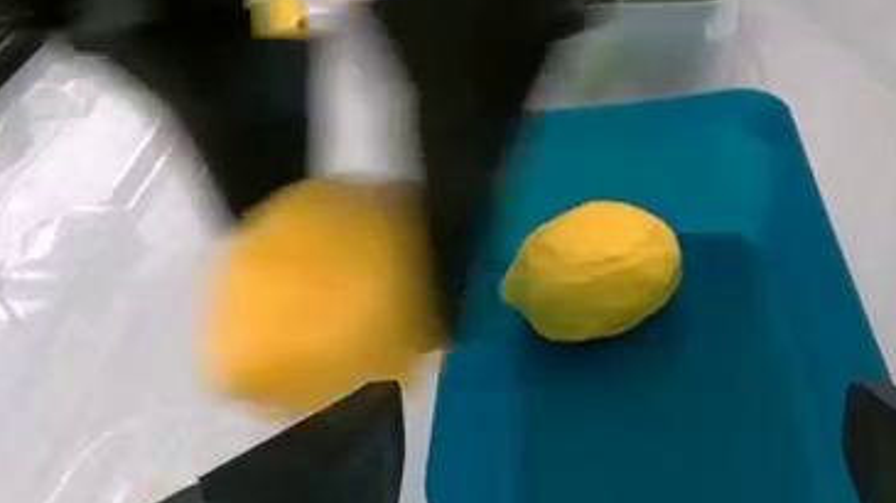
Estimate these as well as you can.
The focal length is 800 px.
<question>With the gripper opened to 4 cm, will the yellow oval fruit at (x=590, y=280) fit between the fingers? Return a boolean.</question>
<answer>false</answer>
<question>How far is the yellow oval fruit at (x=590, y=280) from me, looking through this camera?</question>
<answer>28.8 cm</answer>
